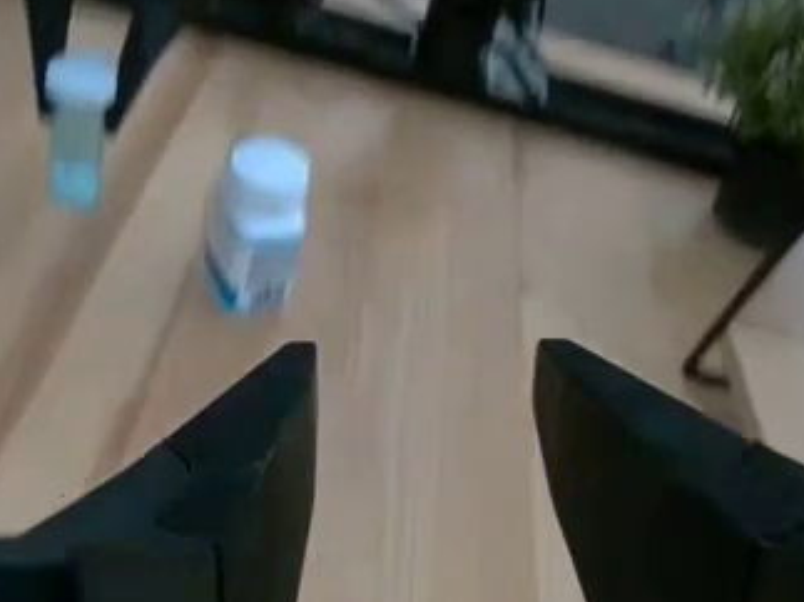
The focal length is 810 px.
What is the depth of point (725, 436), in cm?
7.5
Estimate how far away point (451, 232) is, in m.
0.517
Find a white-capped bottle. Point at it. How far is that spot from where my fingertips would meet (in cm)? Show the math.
Where the fingertips would meet: pixel (424, 368), depth ≈ 10.9 cm
White-capped bottle: pixel (80, 75), depth ≈ 31.5 cm
Forward = object depth - fingertip depth = 31.5 - 10.9 = 20.6 cm
Right of the fingertips ≈ -11.5 cm
Down from the fingertips ≈ -8.0 cm
Straight-line distance = sqrt(forward^2 + right^2 + down^2) = sqrt(20.6^2 + (-11.5)^2 + (-8.0)^2) = 24.9 cm
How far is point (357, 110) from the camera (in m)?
0.603
